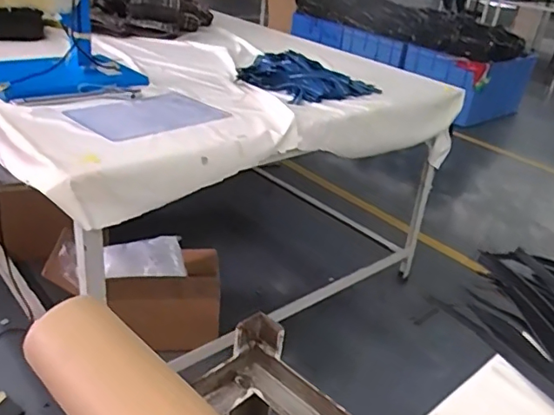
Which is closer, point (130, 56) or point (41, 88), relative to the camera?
point (41, 88)

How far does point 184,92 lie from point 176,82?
0.10 metres

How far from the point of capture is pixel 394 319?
6.575ft

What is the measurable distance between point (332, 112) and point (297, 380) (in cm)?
105.7

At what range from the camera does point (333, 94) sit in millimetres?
1493

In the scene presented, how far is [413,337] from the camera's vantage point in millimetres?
2042

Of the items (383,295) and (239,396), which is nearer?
(239,396)

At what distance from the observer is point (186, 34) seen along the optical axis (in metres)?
2.16

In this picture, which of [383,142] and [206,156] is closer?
[206,156]

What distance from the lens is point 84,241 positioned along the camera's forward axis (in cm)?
100.5

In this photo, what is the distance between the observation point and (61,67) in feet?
4.54

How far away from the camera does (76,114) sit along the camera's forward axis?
123.3 centimetres

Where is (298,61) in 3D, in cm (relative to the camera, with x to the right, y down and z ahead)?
(6.7, -44.8, 161.2)

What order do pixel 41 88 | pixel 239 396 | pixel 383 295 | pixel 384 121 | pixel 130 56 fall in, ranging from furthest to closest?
pixel 383 295
pixel 130 56
pixel 384 121
pixel 41 88
pixel 239 396

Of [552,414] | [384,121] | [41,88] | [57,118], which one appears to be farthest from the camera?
[384,121]

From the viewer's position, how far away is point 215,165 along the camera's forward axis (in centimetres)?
109.1

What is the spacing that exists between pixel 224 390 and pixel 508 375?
310mm

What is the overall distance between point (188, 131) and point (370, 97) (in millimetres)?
668

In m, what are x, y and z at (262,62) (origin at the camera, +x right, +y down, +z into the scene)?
(-0.046, -0.451, 1.644)

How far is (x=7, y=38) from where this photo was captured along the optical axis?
5.816ft

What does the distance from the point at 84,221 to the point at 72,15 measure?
0.67 metres

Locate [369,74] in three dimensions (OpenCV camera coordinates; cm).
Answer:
(32.6, -47.2, 186.4)

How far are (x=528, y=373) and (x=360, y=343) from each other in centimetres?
138.2
